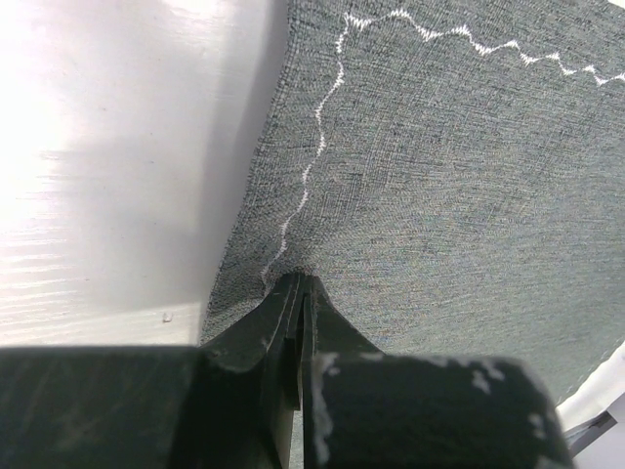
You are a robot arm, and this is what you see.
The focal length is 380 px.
Q: distance camera point x=17, y=277
Measure in centimetres. Digits only.
A: 10.5
Q: distance camera point x=283, y=252
Measure in centimetres. Digits only.
A: 13.8
Q: distance camera point x=417, y=68
Measure in centimetres. Digits only.
A: 11.7
Q: distance camera point x=55, y=193
Measure in centimetres. Digits only.
A: 9.5
Q: distance camera point x=259, y=255
Measure in centimetres. Digits only.
A: 13.3
Q: distance camera point x=395, y=135
Measure in centimetres. Digits only.
A: 12.9
